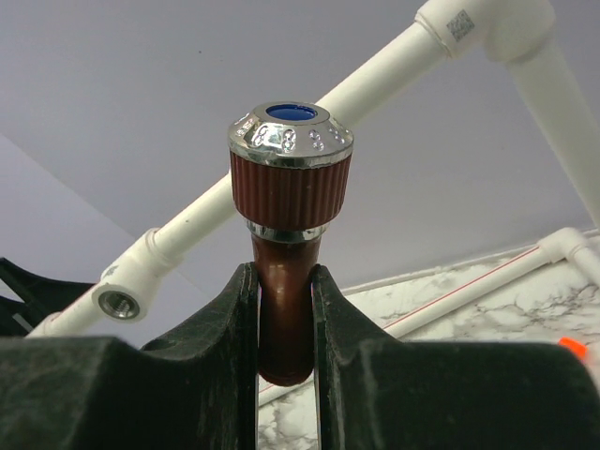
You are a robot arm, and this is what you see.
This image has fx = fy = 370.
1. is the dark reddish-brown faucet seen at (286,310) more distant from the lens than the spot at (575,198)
no
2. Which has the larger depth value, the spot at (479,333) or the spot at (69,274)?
spot at (69,274)
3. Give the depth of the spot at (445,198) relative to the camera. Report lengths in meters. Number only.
0.543
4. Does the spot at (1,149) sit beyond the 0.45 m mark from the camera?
yes
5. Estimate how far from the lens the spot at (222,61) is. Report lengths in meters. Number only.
0.484
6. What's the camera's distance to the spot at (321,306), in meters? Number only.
0.104
